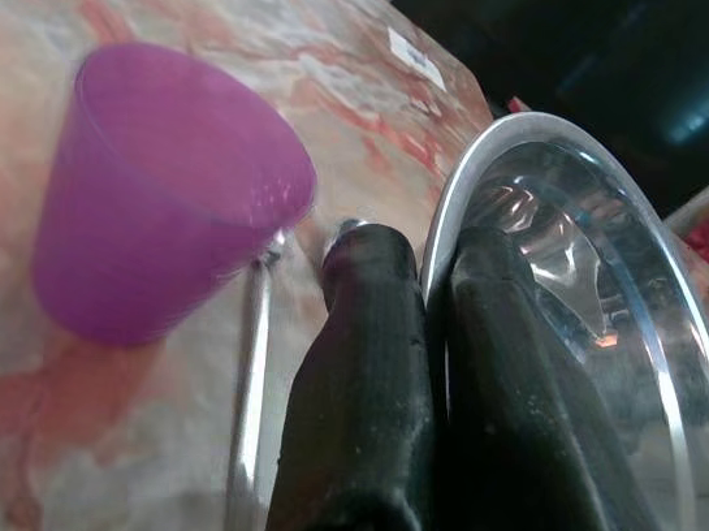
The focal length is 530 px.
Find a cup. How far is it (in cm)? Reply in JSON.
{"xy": [158, 194], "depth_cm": 12.6}
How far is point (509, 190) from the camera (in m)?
0.156
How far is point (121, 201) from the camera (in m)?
0.128
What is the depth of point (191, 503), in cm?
16.5
